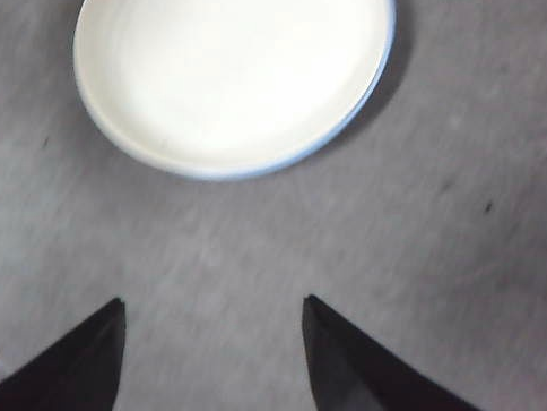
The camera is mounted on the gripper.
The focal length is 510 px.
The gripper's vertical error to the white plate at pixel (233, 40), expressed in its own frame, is 0.04 m up.
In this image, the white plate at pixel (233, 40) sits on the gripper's right.
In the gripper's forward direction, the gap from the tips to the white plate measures 0.26 m.
